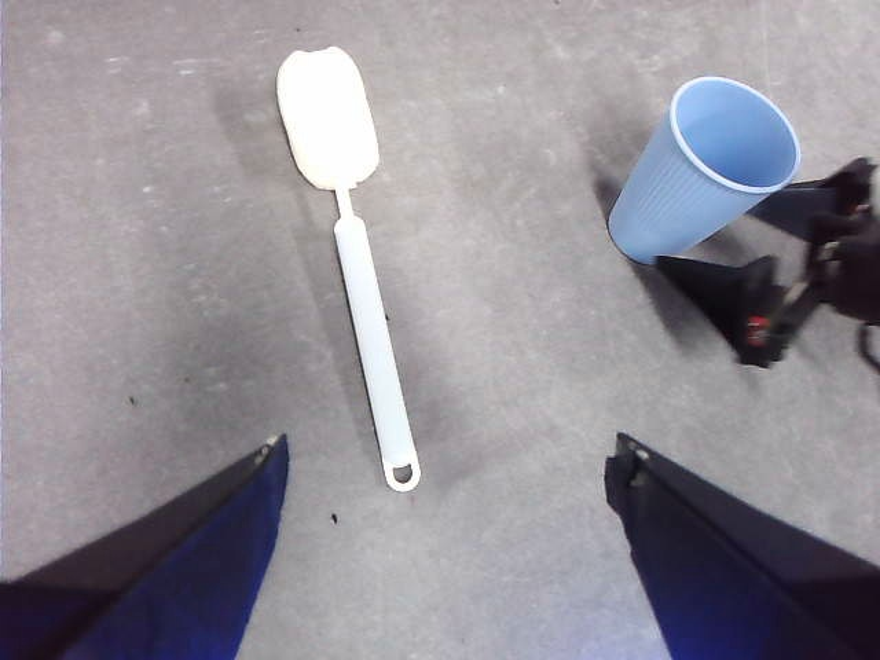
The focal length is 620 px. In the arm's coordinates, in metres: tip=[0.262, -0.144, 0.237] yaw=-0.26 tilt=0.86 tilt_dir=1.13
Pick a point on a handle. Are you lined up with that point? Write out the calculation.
Handle: pixel (402, 468)
Where the gripper would land, going straight down: (364, 593)
Offset right in the picture ≈ 0.017 m
Offset up in the picture ≈ 0.064 m
Picture right, in the arm's axes = (cos(yaw), sin(yaw)) = (cos(-0.26), sin(-0.26)) = (0.966, -0.257)
Picture up, in the arm's axes = (-sin(yaw), cos(yaw)) = (0.257, 0.966)
Move = offset right * picture right + offset up * picture up = 0.017 * (0.966, -0.257) + 0.064 * (0.257, 0.966) = (0.033, 0.057) m
Target = tip + move = (0.262, -0.144) + (0.033, 0.057) = (0.295, -0.087) m
Distance to move = sqrt(0.033^2 + 0.057^2) = 0.066 m
Lined up (within 0.02 m)? 0.066 >= 0.02, so no
